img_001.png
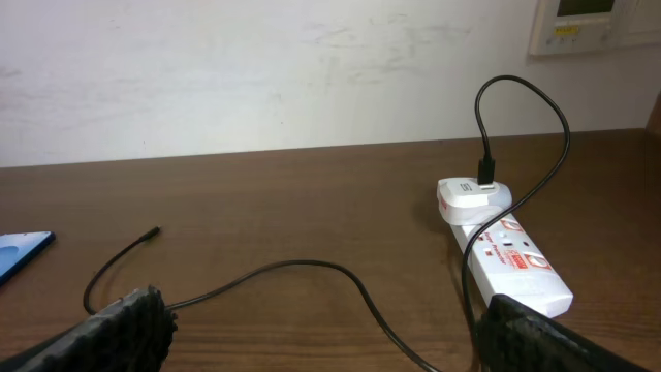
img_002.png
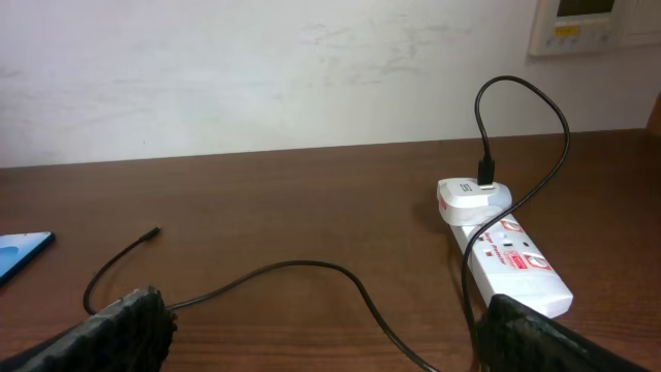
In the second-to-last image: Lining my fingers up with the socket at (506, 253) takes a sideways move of one hundred sixty-seven millimetres right.
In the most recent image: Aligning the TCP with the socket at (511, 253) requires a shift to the right.
